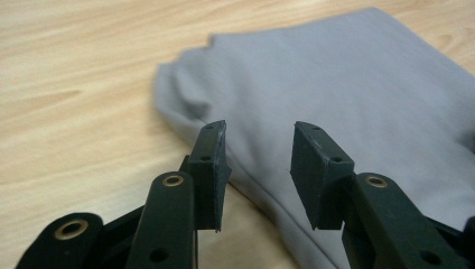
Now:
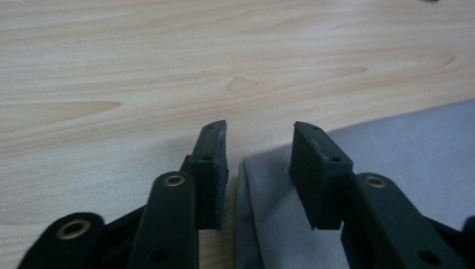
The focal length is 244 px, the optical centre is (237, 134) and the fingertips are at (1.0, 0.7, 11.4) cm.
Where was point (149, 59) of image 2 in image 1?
[100, 57]
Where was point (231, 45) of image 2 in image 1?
[168, 36]
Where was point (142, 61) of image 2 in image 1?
[95, 58]
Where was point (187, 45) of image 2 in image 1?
[131, 41]
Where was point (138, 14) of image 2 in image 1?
[87, 25]
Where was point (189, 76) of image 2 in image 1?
[135, 64]
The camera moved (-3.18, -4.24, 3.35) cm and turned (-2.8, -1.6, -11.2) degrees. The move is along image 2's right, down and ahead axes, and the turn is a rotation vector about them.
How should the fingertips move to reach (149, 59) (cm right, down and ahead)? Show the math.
In image 1: (100, 57)
Lens distortion: small
Without the rotation = (100, 57) rotated by (2.8, 1.6, 11.2) degrees = (125, 20)
Shift in y = 20 − 59 = -39 px
Pixels from centre = 20 − 134 = -114 px
Depth = (focal length × move down − pixels from centre × move ahead) ÷ shift = (244 × (-4.24) − (-114) × 3.35) ÷ (-39) = (-1034.56 − (-381.9)) ÷ (-39) = -652.66 ÷ (-39) = 16.7 cm
Right of the camera = (x − centre x) × depth ÷ focal length = (149 − 237) × 16.7 ÷ 244 = -6.0 cm
Down from the camera = (y − centre y) × depth ÷ focal length = (59 − 134) × 16.7 ÷ 244 = -5.1 cm
Offset = (right, down, depth) − fingertips = (-6.0, -5.1, 16.7) − (1.0, 0.7, 11.4) = (-7.0, -5.8, 5.3) cm
If I closed now, would that point be between the fingertips? no
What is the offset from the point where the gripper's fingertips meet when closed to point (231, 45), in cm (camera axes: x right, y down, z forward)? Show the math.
In image 1: (168, 36)
Lens distortion: small
Without the rotation = (168, 36) rotated by (2.8, 1.6, 11.2) degrees = (196, 11)
Shift in x = 196 − 231 = -35 px
Pixels from centre = 196 − 237 = -41 px
Depth = (focal length × move right − pixels from centre × move ahead) ÷ shift = (244 × (-3.18) − (-41) × 3.35) ÷ (-35) = (-775.92 − (-137.35)) ÷ (-35) = -638.57 ÷ (-35) = 18.2 cm
Right of the camera = (x − centre x) × depth ÷ focal length = (231 − 237) × 18.2 ÷ 244 = -0.4 cm
Down from the camera = (y − centre y) × depth ÷ focal length = (45 − 134) × 18.2 ÷ 244 = -6.6 cm
Offset = (right, down, depth) − fingertips = (-0.4, -6.6, 18.2) − (1.0, 0.7, 11.4) = (-1.4, -7.3, 6.8) cm
If I closed now, would that point be between the fingertips? no
